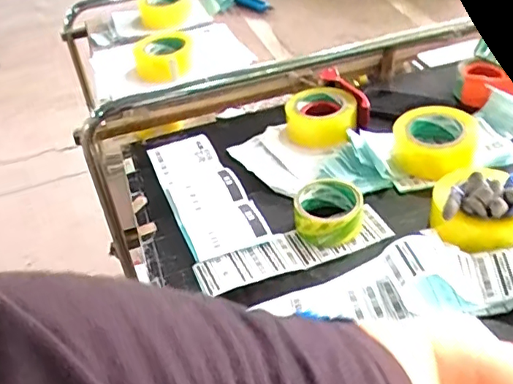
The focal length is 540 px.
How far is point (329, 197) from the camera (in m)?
0.710
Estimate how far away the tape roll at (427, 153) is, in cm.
82.7
